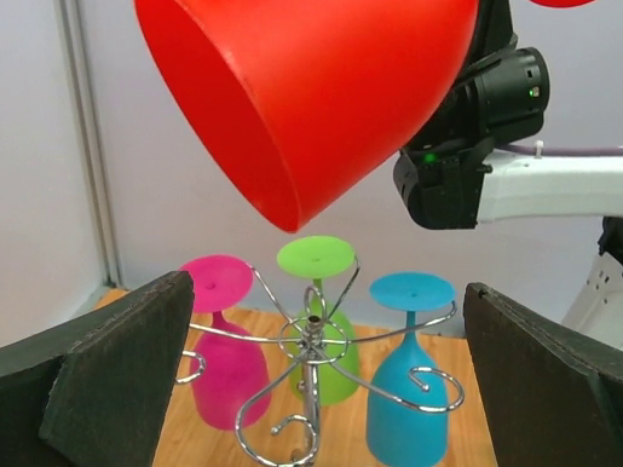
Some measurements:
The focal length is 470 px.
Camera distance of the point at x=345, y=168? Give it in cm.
Roughly 12.9 cm.
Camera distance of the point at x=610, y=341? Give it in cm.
Roughly 50.5 cm.
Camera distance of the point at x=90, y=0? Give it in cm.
Roughly 74.8 cm.
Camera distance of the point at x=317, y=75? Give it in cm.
Roughly 11.2 cm.
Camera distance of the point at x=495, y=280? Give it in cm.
Roughly 87.3 cm.
